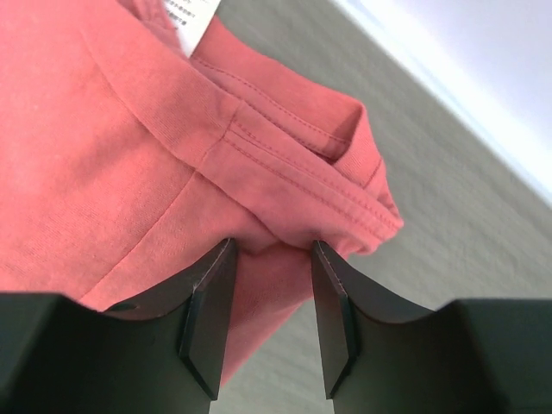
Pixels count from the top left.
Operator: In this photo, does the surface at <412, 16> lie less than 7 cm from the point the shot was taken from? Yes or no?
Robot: No.
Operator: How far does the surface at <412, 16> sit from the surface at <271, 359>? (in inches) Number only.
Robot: 7.1
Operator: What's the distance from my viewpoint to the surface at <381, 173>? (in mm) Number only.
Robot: 155
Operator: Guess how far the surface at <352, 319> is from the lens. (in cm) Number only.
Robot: 7.1
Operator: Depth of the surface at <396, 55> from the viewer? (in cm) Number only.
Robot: 16.7
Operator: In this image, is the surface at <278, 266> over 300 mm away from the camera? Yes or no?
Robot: No.
